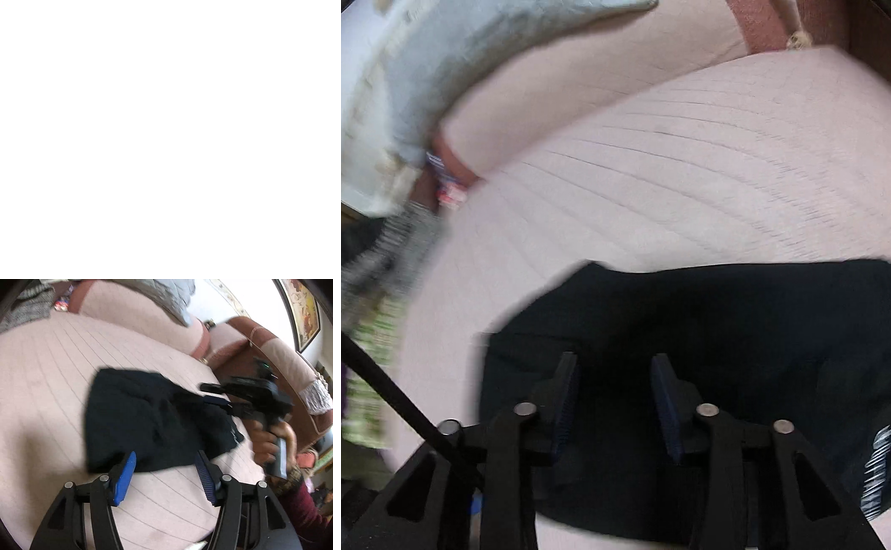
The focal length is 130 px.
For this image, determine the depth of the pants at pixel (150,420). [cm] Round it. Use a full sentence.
The pants at pixel (150,420) appear at a camera distance of 21 cm.
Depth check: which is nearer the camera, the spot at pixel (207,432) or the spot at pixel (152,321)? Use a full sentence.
The nearer to the camera, of the spot at pixel (207,432) and the spot at pixel (152,321), is the spot at pixel (207,432).
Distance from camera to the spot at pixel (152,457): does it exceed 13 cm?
Yes
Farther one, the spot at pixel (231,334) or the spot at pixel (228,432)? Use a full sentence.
Looking at the spot at pixel (231,334) and the spot at pixel (228,432), the one further back is the spot at pixel (231,334).
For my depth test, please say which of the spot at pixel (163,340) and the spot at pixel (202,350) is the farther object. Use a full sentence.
Measured from the camera, the farther of the spot at pixel (163,340) and the spot at pixel (202,350) is the spot at pixel (202,350).
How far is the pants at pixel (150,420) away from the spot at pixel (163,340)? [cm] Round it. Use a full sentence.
The direct distance between the pants at pixel (150,420) and the spot at pixel (163,340) works out to 52 cm.
